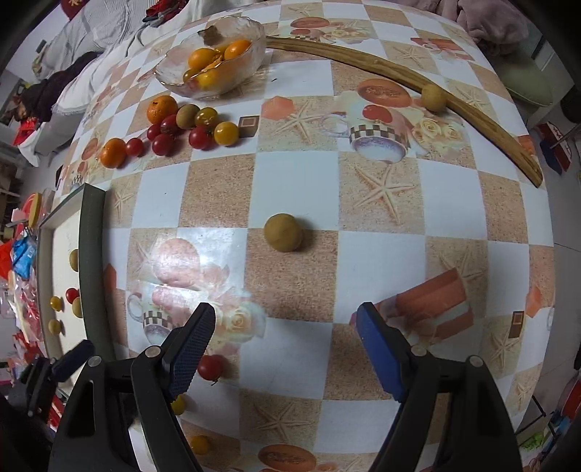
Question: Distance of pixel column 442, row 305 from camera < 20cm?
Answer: yes

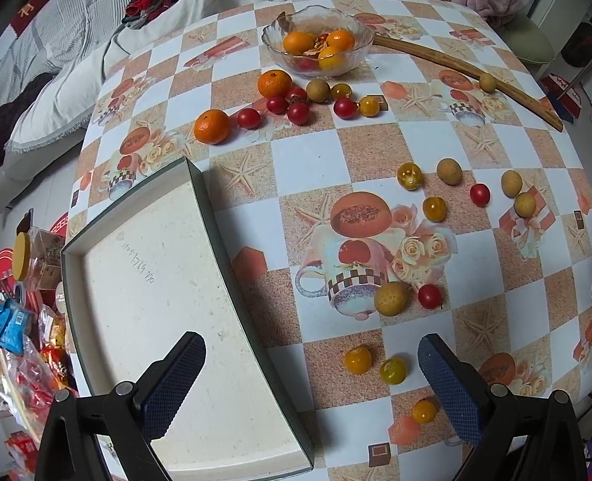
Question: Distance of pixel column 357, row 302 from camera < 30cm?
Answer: yes

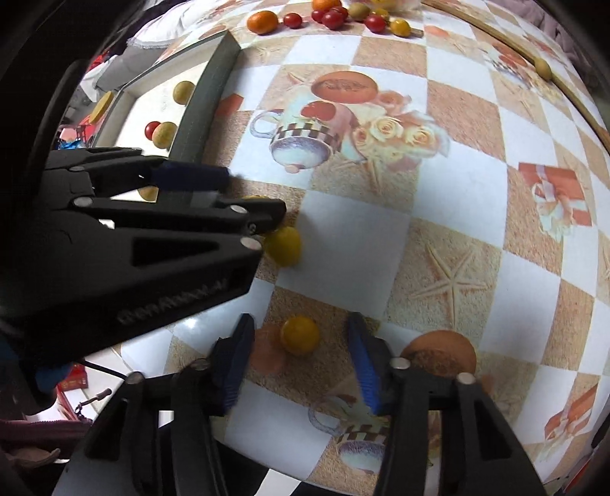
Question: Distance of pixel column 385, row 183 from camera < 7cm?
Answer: no

